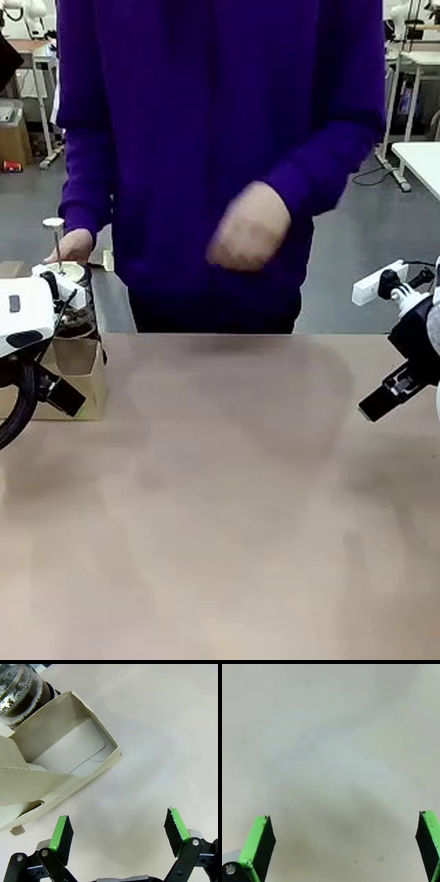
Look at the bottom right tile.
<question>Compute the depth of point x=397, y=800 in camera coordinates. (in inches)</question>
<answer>Depth: 10.3 inches.</answer>
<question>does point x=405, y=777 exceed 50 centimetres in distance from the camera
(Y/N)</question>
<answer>N</answer>
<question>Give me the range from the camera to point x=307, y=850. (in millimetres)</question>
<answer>Point x=307, y=850 sits about 250 millimetres away.</answer>
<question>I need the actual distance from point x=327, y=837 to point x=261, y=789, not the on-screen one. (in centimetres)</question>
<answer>Around 8.0 centimetres, point to point.</answer>
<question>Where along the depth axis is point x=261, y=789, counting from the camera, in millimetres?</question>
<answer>Approximately 245 millimetres.</answer>
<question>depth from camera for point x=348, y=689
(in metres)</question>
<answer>0.258 metres.</answer>
